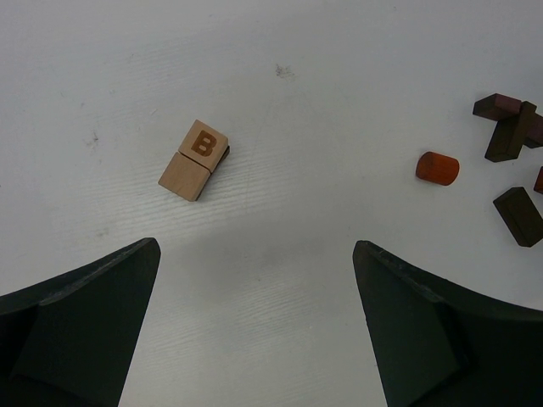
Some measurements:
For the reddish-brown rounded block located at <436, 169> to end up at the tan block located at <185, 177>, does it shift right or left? left
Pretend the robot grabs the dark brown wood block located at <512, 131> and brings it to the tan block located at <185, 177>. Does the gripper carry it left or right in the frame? left
